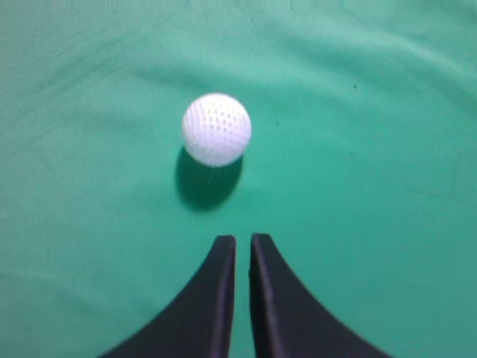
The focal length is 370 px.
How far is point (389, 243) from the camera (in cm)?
22.4
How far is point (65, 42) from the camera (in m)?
0.237
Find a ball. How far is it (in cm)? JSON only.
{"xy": [215, 129], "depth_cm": 19.2}
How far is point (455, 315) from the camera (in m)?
0.221
